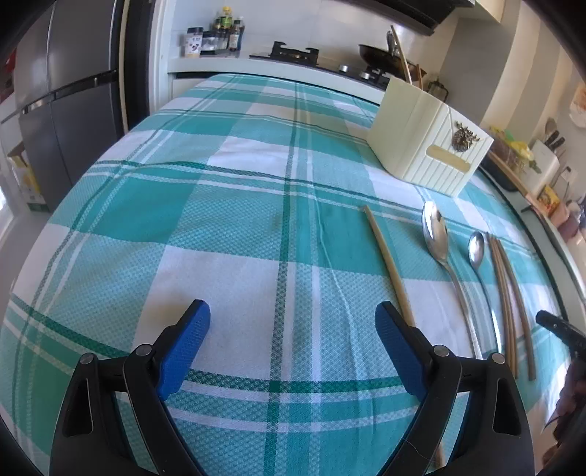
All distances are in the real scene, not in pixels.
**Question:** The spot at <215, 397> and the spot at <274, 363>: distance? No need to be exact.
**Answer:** 0.04 metres

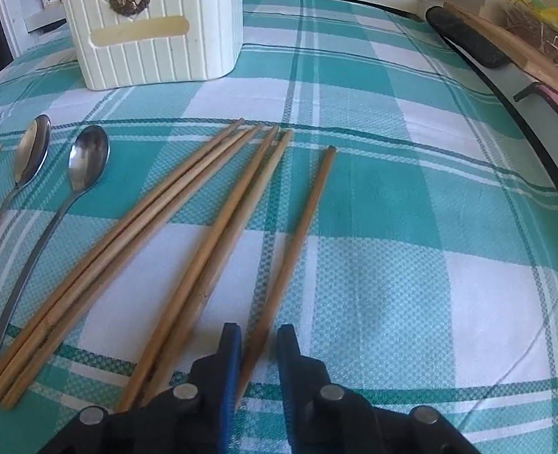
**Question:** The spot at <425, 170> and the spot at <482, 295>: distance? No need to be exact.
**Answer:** 0.10 metres

